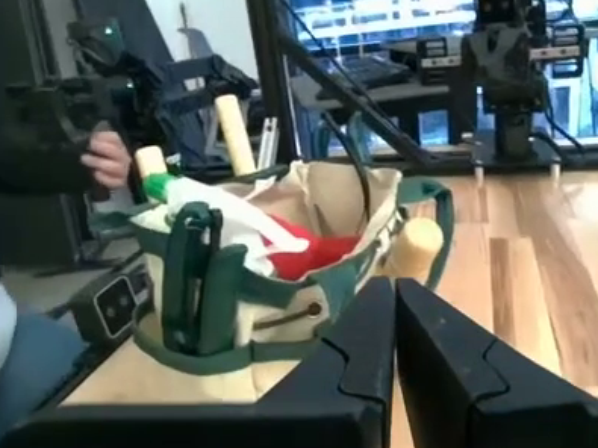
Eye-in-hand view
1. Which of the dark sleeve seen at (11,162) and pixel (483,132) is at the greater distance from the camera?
That's pixel (483,132).
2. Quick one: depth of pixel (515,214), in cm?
I'd estimate 56 centimetres.
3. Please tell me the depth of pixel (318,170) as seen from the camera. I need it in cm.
About 37 centimetres from the camera.
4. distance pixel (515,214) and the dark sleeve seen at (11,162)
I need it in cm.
Roughly 63 centimetres in a straight line.
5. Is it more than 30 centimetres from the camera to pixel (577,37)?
yes
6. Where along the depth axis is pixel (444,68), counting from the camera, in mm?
It's 569 millimetres away.
